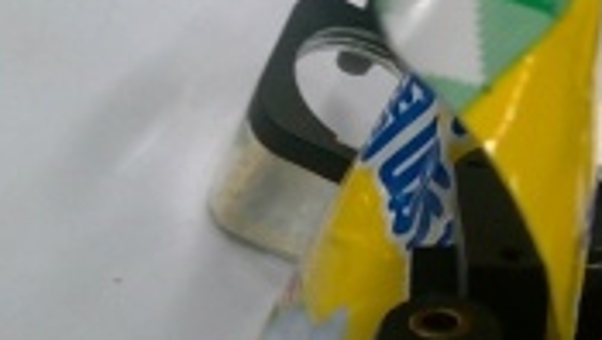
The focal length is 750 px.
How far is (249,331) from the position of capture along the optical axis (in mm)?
304

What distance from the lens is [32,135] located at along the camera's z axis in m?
0.321

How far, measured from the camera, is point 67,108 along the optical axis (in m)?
0.332

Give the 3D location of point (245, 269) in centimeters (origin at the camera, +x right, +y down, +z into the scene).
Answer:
(-2.1, 4.2, 31.9)

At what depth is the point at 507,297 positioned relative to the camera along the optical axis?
0.255ft

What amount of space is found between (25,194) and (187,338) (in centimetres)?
8.2

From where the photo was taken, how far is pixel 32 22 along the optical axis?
1.144 feet

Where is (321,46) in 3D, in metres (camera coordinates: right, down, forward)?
(0.009, -0.047, 0.288)

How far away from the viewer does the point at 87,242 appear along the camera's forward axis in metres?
0.304

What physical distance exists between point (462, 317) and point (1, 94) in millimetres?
289

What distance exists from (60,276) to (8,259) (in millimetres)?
18

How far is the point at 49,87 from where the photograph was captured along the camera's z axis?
0.334 metres

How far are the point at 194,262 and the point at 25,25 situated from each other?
0.417ft

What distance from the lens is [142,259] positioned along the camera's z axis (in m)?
0.307

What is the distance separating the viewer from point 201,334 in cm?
29.8

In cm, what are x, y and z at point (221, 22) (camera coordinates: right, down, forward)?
(-3.6, -7.2, 38.2)
